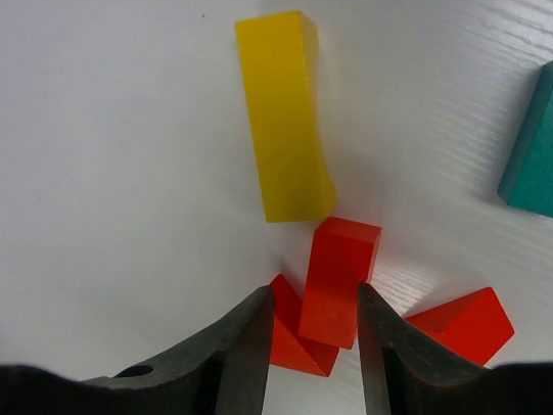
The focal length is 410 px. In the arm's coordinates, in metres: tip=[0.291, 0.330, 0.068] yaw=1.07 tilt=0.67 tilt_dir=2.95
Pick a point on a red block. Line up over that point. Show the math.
Red block: at (343, 247)
Spot straight below the gripper: (325, 279)
Offset right in the image: about 0.008 m
Offset up in the image: about 0.014 m
Image right, in the arm's axes = (cos(yaw), sin(yaw)) = (cos(1.07), sin(1.07)) = (0.480, 0.877)
Image up, in the arm's axes = (-sin(yaw), cos(yaw)) = (-0.877, 0.480)
Move = offset right * image right + offset up * image up = 0.008 * (0.480, 0.877) + 0.014 * (-0.877, 0.480) = (-0.008, 0.014) m
New position = tip + move = (0.291, 0.330) + (-0.008, 0.014) = (0.283, 0.344) m
Distance to move = sqrt((-0.008)^2 + 0.014^2) = 0.016 m
Already lined up (within 0.02 m)? 0.016 < 0.02, so yes
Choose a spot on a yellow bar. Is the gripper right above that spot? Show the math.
Yellow bar: at (278, 44)
Spot straight below the gripper: (325, 279)
Offset right in the image: about -0.014 m
Offset up in the image: about 0.088 m
Image right, in the arm's axes = (cos(yaw), sin(yaw)) = (cos(1.07), sin(1.07)) = (0.480, 0.877)
Image up, in the arm's axes = (-sin(yaw), cos(yaw)) = (-0.877, 0.480)
Move = offset right * image right + offset up * image up = -0.014 * (0.480, 0.877) + 0.088 * (-0.877, 0.480) = (-0.084, 0.030) m
New position = tip + move = (0.291, 0.330) + (-0.084, 0.030) = (0.207, 0.360) m
Distance to move = sqrt((-0.084)^2 + 0.030^2) = 0.089 m
Lined up (within 0.02 m)? 0.089 >= 0.02, so no
